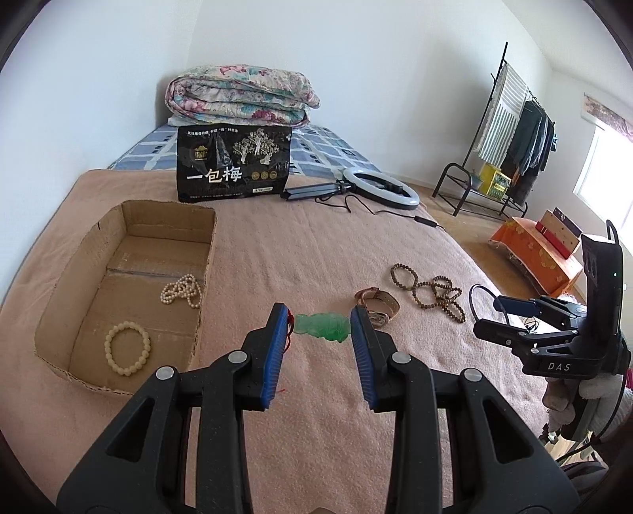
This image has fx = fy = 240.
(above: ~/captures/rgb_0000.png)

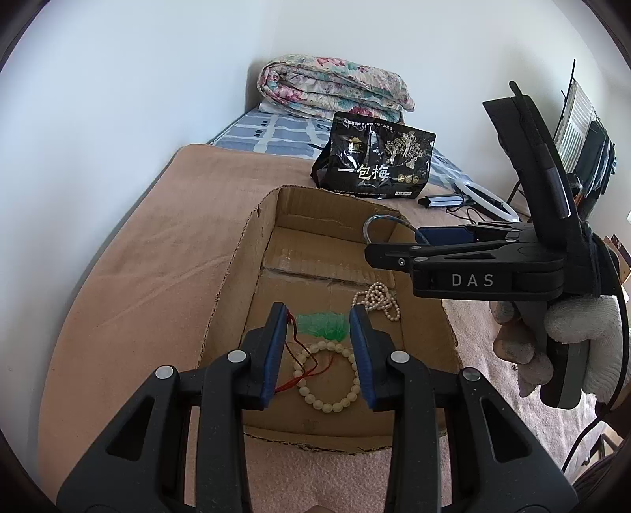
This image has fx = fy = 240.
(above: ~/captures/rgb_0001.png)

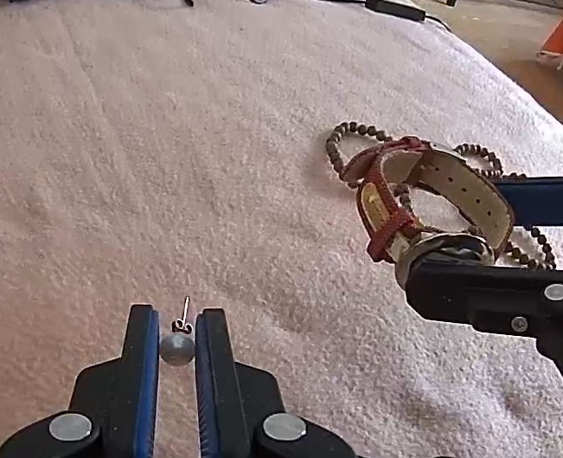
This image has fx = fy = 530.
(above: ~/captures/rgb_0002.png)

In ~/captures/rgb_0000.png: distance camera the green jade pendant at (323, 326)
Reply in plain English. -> The camera sees the green jade pendant at (323, 326) at a depth of 0.118m.
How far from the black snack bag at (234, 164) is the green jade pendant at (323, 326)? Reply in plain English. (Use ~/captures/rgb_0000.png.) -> The direct distance between the green jade pendant at (323, 326) and the black snack bag at (234, 164) works out to 0.420m.
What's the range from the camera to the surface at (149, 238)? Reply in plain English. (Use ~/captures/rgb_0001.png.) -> The distance from the camera to the surface at (149, 238) is 0.258m.
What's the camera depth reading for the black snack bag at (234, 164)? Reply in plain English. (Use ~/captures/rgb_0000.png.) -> The picture puts the black snack bag at (234, 164) at a depth of 0.444m.
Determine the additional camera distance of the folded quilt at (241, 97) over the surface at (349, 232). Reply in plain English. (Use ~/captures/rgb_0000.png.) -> The difference in camera distance, the folded quilt at (241, 97) minus the surface at (349, 232), is 0.455m.
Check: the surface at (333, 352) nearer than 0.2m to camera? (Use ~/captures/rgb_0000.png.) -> No.
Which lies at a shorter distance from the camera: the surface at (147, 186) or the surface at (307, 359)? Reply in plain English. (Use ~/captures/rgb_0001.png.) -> Between the surface at (307, 359) and the surface at (147, 186), the nearer to the camera turns out to be the surface at (307, 359).
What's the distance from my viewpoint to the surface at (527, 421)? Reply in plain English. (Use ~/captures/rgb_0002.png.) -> The z-distance from the camera to the surface at (527, 421) is 0.223m.
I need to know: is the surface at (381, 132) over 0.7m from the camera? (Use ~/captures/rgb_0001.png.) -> No.
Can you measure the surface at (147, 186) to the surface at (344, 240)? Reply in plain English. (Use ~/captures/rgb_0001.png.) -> The real-world distance between the surface at (147, 186) and the surface at (344, 240) is approximately 0.349m.
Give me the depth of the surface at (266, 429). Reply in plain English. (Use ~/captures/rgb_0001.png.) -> The distance between the lens and the surface at (266, 429) is 0.134m.
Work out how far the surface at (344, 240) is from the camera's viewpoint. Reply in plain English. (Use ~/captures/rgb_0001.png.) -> Seen from the camera, the surface at (344, 240) lies at a depth of 0.325m.
